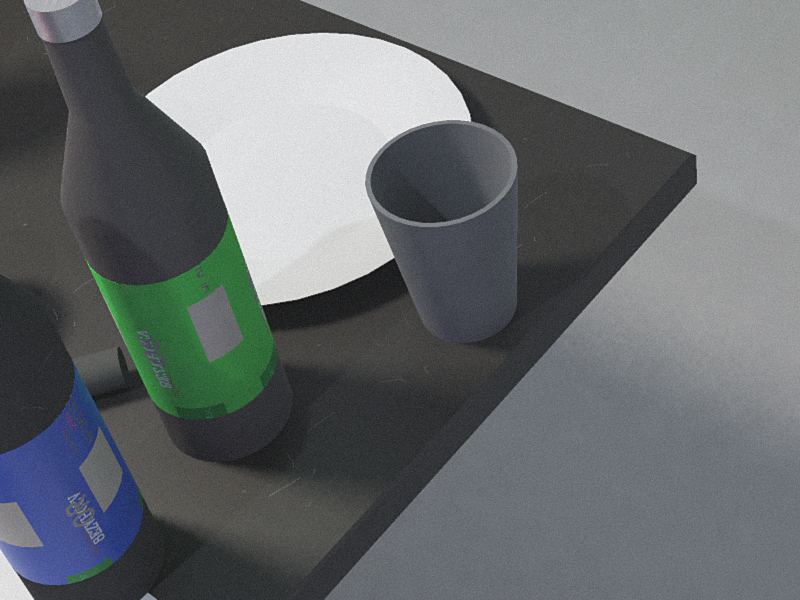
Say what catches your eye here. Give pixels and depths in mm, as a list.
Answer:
- bottle (162, 248): 731 mm

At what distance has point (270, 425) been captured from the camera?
2.799 feet

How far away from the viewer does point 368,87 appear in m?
1.040

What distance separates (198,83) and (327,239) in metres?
0.184

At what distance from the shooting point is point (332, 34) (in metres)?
1.067

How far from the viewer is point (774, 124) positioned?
2204 millimetres

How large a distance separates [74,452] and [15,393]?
0.189ft

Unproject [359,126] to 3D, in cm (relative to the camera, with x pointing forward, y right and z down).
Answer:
(102.4, -2.7, -11.8)

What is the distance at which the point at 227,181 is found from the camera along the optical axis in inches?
39.73

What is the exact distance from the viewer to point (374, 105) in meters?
1.031

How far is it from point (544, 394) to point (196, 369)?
1.189 m

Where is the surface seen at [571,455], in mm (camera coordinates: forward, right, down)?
(1874, 213, 193)

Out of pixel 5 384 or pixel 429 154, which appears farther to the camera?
pixel 429 154

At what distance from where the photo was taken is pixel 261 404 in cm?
83.8

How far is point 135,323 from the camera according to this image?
2.537 ft

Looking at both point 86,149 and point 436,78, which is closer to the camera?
point 86,149

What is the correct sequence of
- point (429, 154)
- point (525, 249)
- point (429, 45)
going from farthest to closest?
point (429, 45) → point (525, 249) → point (429, 154)

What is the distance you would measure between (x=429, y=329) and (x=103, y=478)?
23.3 cm
